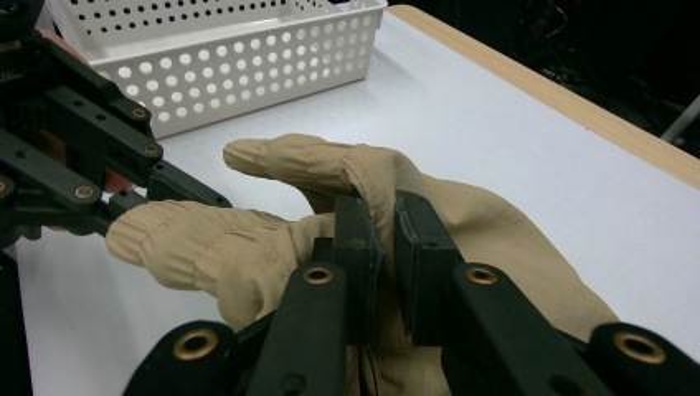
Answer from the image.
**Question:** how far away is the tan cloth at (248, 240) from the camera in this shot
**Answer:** ~9.9 centimeters

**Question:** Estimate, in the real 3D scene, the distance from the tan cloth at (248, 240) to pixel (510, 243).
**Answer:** ~10.3 centimeters

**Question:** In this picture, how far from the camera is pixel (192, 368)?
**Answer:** ~5.0 centimeters

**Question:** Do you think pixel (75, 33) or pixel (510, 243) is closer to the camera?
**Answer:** pixel (510, 243)

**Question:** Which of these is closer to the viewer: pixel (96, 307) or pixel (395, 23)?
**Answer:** pixel (96, 307)

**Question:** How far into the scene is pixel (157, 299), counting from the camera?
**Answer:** ~22.5 centimeters

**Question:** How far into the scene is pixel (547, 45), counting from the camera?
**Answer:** ~171.9 centimeters

